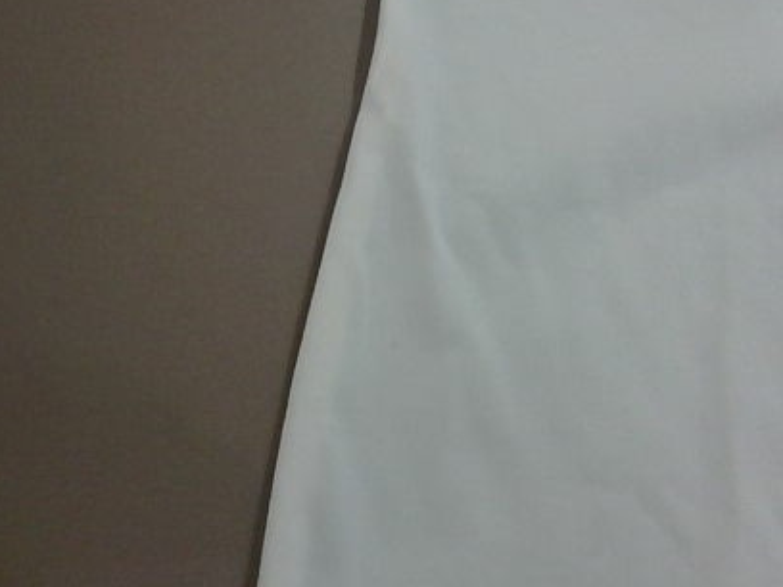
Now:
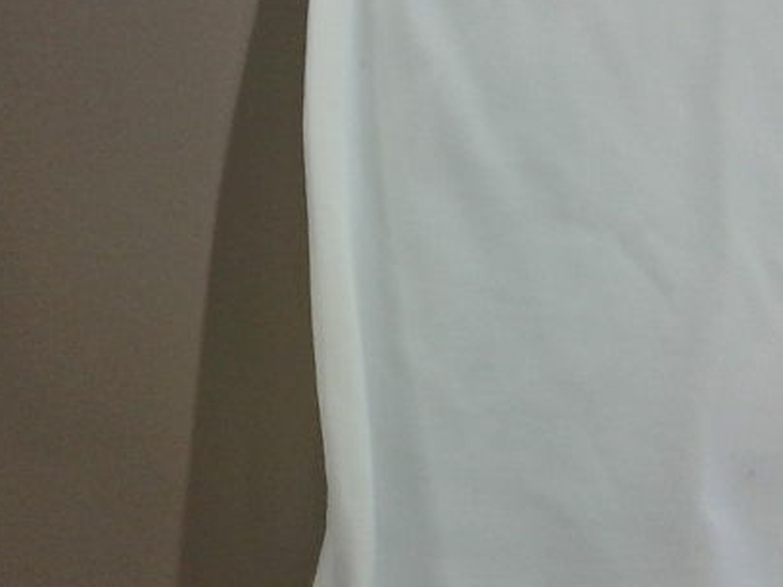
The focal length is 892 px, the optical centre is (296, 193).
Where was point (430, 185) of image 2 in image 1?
[466, 456]
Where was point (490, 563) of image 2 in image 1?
out of view
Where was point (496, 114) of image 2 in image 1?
[524, 383]
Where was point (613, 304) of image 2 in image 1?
[635, 565]
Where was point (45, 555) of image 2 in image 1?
out of view
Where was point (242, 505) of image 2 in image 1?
out of view
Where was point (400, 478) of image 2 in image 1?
out of view
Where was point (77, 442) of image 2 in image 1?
out of view
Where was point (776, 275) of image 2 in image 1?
out of view
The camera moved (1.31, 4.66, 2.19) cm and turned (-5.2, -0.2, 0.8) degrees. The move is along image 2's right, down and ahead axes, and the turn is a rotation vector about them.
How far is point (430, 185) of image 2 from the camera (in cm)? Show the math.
Same point in image 1: (466, 456)
Lens distortion: small
With the camera's turn undone = (466, 456) rotated by (5.2, 0.2, -0.8) degrees = (468, 368)
Parallax in y = 368 − 185 = 183 px
Pixels from centre = 368 − 193 = 175 px
Depth = (focal length × move down − pixels from centre × move ahead) ÷ parallax = (892 × 4.66 − 175 × 2.19) ÷ 183 = (4156.72 − 383.25) ÷ 183 = 3773.47 ÷ 183 = 20.6 cm
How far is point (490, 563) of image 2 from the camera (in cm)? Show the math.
Same point in image 1: out of view, so can't triangulate
Estimated depth ≈ 19.4 cm
